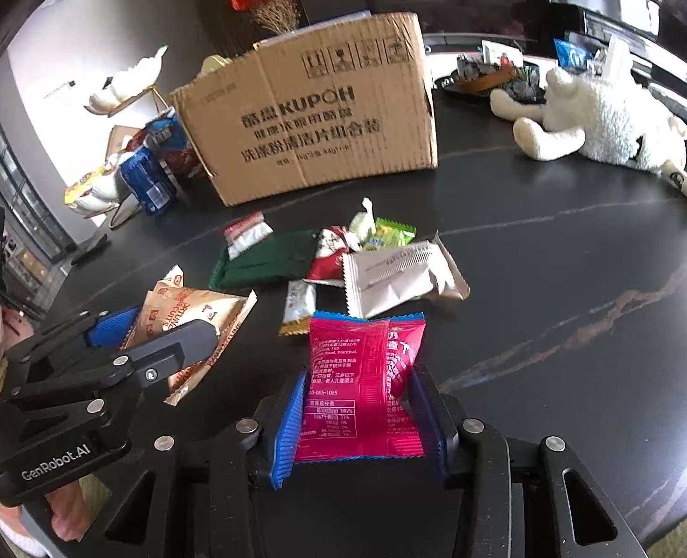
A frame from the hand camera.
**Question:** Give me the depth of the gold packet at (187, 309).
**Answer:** 0.119 m.

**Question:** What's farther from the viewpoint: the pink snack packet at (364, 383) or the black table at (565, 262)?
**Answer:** The more distant is the black table.

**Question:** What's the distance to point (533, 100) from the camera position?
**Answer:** Its depth is about 0.320 m.

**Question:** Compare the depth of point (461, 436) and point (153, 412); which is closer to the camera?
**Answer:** That would be point (461, 436).

